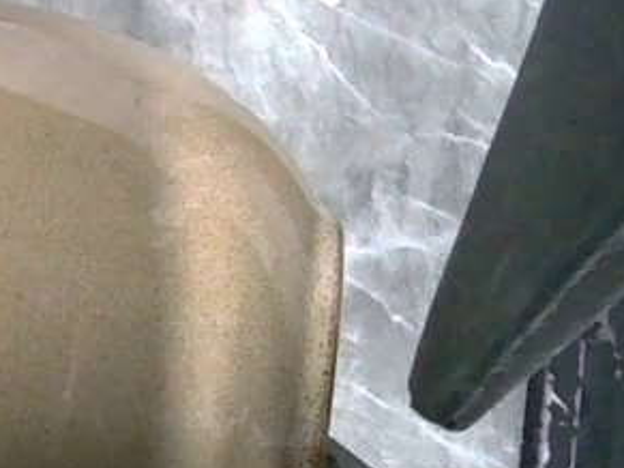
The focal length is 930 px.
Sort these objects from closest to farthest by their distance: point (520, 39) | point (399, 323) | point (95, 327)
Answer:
1. point (95, 327)
2. point (399, 323)
3. point (520, 39)

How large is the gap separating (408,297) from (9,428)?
8.14 inches

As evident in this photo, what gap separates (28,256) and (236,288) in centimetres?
2.5

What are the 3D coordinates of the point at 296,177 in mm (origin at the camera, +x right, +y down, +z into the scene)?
(-3, -8, 131)

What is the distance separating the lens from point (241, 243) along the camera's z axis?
11.2cm

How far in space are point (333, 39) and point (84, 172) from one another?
0.704 feet

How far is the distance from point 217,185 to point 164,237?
11mm

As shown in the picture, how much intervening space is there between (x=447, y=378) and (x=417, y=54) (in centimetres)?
21.2

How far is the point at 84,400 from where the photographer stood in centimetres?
9.8

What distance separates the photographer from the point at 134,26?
0.30 metres

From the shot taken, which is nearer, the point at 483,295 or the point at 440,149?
the point at 483,295

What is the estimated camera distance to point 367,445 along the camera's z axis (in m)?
0.28

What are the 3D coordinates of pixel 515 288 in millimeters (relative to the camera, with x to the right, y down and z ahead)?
(20, 6, 103)

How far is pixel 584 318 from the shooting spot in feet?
0.33

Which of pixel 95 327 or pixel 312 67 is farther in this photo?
pixel 312 67

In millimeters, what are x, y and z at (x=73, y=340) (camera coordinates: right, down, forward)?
(-26, 12, 98)

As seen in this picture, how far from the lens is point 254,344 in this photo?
111mm

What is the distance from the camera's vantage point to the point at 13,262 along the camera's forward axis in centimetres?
9.7

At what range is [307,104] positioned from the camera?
0.30 metres

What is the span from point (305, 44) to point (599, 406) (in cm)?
14.1

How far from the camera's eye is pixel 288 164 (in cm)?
13.1

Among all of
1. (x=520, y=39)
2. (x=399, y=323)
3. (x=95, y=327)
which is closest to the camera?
(x=95, y=327)
